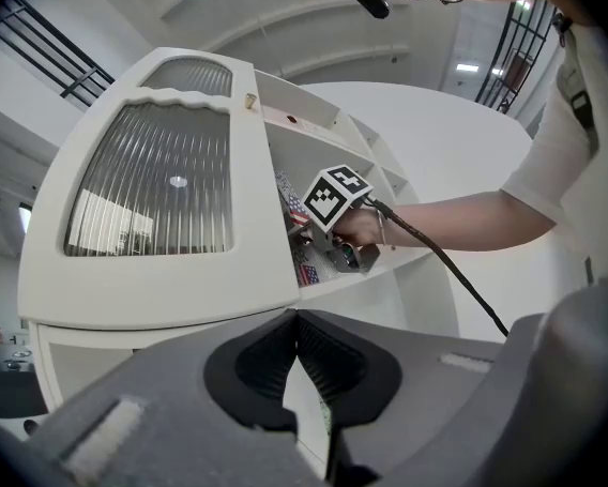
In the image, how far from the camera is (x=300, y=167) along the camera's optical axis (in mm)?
416

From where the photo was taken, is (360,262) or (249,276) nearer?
(249,276)

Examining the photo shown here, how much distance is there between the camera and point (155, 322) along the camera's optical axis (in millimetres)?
92

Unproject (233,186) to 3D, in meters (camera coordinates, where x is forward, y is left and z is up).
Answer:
(0.165, 0.079, 0.064)

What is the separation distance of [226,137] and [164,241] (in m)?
0.167

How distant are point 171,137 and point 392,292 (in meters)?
0.922

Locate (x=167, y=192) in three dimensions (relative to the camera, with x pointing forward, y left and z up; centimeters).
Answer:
(13.0, 14.1, 5.2)

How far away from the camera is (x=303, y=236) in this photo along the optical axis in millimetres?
292

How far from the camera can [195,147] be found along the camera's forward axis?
6.31 inches

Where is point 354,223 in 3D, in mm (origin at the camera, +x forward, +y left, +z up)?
(263, -85, 33)

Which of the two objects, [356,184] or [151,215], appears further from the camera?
[356,184]

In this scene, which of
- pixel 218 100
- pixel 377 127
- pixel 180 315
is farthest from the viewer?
pixel 377 127

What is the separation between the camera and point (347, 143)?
41.8cm

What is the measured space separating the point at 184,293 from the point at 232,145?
0.190 metres

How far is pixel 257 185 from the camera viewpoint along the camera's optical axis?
183 millimetres

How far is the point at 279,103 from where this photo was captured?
1.524 ft

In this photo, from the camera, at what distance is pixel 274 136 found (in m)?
0.297

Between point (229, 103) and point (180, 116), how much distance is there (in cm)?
9.0

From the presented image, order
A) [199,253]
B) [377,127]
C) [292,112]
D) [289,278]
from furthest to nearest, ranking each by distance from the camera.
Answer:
[377,127] > [292,112] > [289,278] > [199,253]

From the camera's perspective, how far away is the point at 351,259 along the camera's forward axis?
0.874ft

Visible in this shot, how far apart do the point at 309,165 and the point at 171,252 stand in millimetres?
398

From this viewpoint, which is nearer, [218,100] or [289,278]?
[289,278]

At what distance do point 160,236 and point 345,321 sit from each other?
0.542ft
